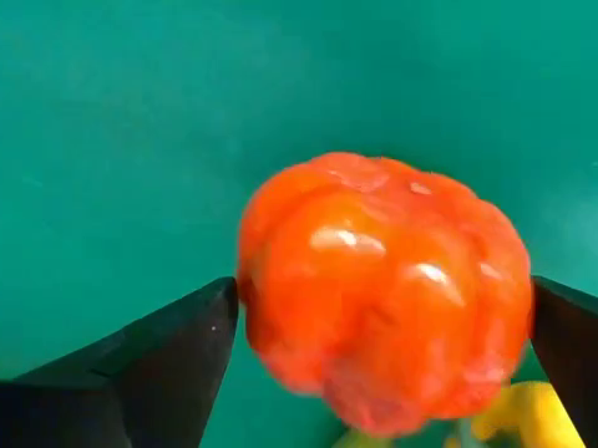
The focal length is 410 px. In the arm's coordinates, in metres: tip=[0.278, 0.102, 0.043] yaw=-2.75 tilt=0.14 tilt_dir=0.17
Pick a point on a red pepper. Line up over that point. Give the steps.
Red pepper: pixel (385, 305)
Spot straight below the gripper: (384, 294)
Gap right in the image ≈ 0.002 m
Gap up in the image ≈ 0.009 m (as if seen from straight overhead; perspective puts the point's pixel below the landing spot)
Image right, in the arm's axes = (cos(yaw), sin(yaw)) = (cos(-2.75), sin(-2.75)) = (-0.924, -0.382)
Image up, in the arm's axes = (-sin(yaw), cos(yaw)) = (0.382, -0.924)
Move = gap right × image right + gap up × image up = 0.002 × (-0.924, -0.382) + 0.009 × (0.382, -0.924) = (0.002, -0.009) m
Target = tip + move = (0.278, 0.102) + (0.002, -0.009) = (0.280, 0.093) m
Distance to move = √(0.002² + (-0.009)²) = 0.009 m
Lined up already (within 0.02 m)? 0.009 < 0.02, so yes
